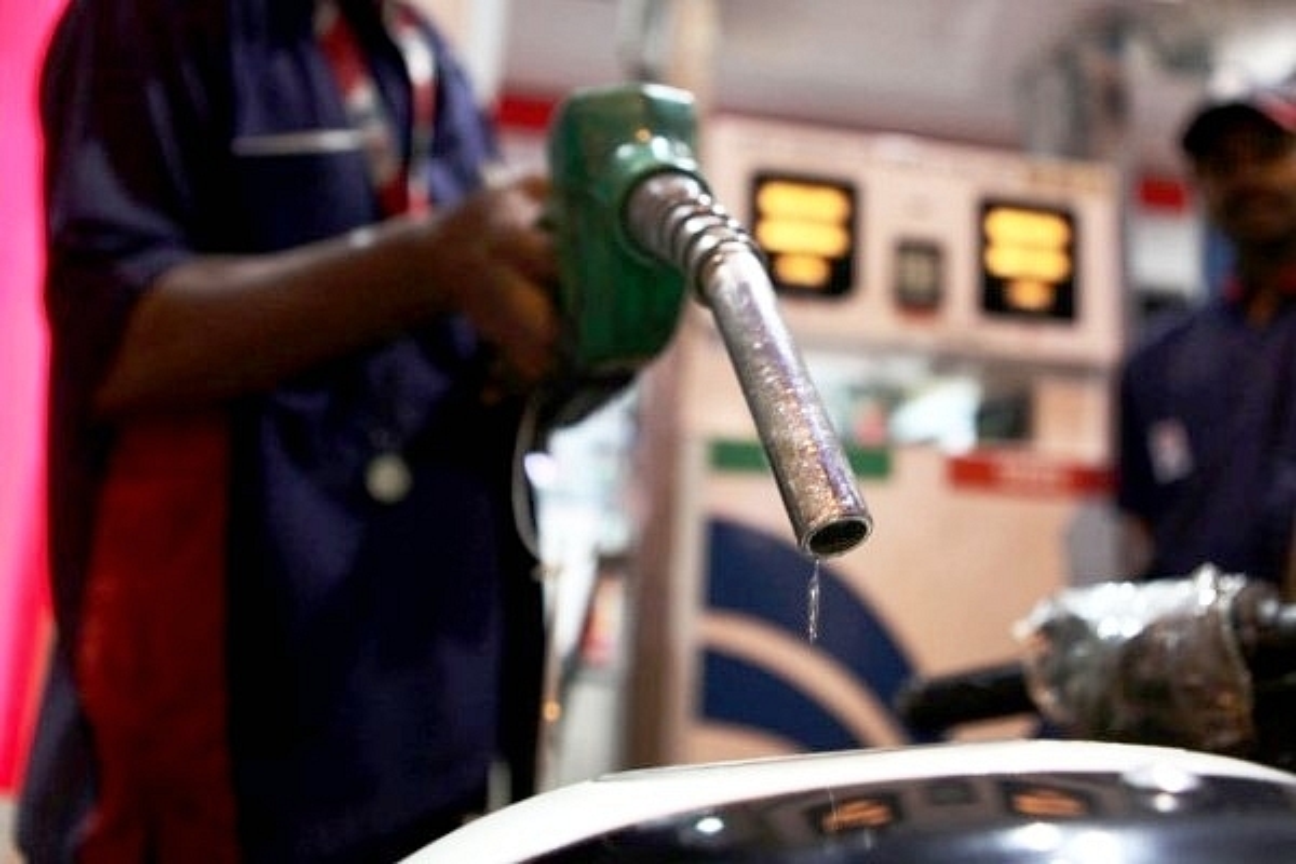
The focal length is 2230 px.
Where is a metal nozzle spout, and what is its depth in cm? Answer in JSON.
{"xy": [754, 357], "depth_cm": 101.7}
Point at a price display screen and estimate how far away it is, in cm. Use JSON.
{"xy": [806, 232], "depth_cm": 341.9}
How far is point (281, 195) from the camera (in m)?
1.494
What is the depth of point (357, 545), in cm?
145.6
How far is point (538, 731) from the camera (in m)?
1.549
